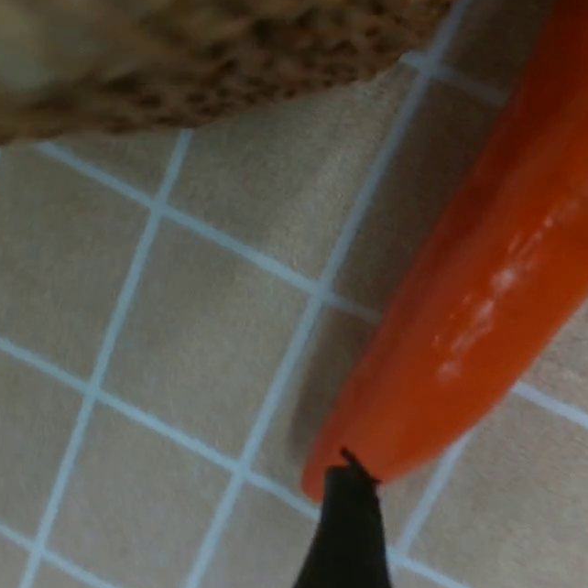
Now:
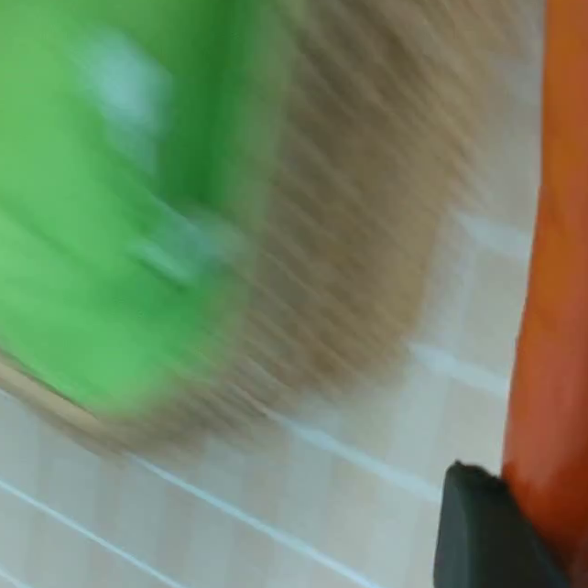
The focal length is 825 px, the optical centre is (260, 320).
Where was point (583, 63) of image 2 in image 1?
moved
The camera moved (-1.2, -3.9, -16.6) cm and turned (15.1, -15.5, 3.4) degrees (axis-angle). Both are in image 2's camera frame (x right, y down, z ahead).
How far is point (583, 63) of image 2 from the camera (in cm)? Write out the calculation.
Same point in image 1: it moved, so can't triangulate
Estimated depth ≈ 7.8 cm
